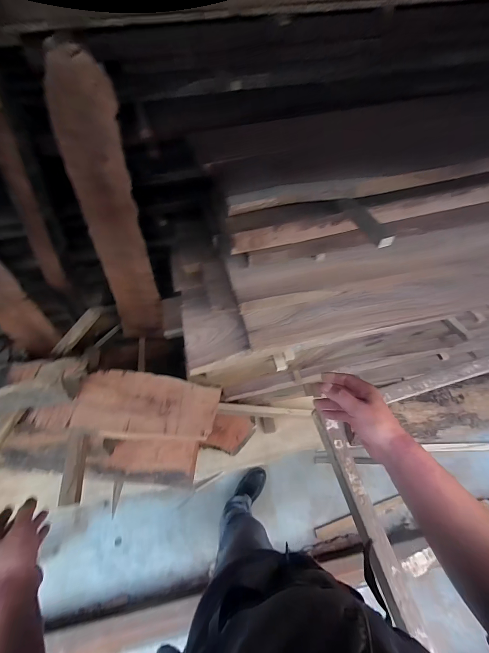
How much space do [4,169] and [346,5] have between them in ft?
3.98

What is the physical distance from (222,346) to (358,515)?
22.39 inches

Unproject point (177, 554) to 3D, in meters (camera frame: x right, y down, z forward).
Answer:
(-0.291, 0.986, 1.221)

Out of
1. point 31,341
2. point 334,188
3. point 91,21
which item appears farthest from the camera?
point 31,341

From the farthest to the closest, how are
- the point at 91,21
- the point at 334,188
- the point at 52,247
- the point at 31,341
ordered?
the point at 31,341, the point at 52,247, the point at 91,21, the point at 334,188

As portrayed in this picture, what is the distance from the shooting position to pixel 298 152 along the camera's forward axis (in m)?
0.92

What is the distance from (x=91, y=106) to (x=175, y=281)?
0.56 meters

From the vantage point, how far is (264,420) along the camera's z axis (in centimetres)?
131.1

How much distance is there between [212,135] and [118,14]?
1.323 feet

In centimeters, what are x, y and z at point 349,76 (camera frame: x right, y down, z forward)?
(37.1, -88.1, 99.7)

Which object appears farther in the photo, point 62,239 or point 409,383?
point 62,239

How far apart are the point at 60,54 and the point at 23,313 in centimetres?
96.9

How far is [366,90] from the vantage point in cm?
102.3

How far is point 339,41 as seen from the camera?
937 mm

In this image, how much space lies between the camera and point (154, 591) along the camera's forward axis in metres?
1.15

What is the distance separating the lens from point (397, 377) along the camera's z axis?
48.24 inches

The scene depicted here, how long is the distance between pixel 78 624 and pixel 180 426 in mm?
995

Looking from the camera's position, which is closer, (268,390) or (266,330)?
(266,330)

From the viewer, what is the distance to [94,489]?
123.1cm

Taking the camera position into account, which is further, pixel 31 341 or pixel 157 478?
pixel 31 341

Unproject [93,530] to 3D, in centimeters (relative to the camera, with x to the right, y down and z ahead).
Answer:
(-65.6, 88.7, 122.9)

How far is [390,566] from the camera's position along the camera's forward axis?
1.989 ft

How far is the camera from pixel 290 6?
87.3cm
